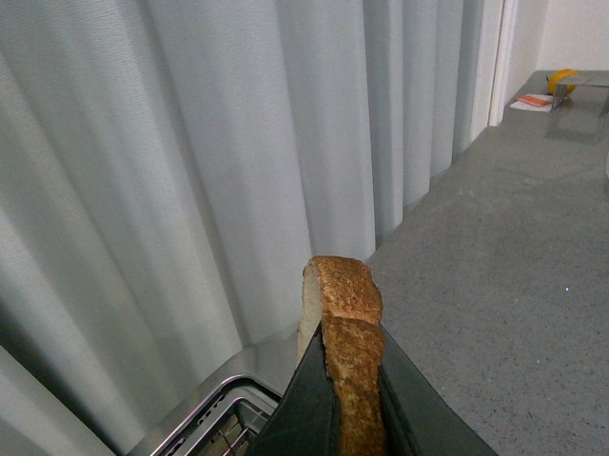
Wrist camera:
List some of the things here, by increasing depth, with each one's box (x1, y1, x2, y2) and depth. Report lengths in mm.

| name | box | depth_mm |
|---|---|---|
| white curtain | [0, 0, 476, 455] | 311 |
| orange and white paper | [510, 94, 553, 112] | 955 |
| yellow round object | [548, 68, 579, 95] | 957 |

